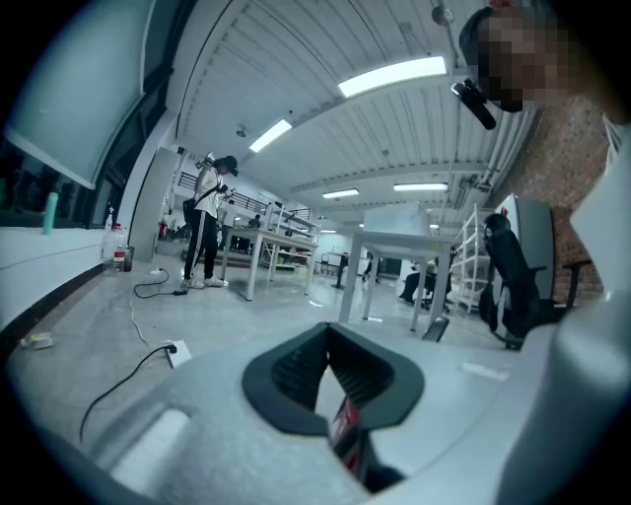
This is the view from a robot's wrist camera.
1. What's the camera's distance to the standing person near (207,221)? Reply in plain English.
Maybe 131 cm.
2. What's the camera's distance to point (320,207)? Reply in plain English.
Maybe 498 cm.
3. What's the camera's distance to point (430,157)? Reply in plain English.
Maybe 219 cm.
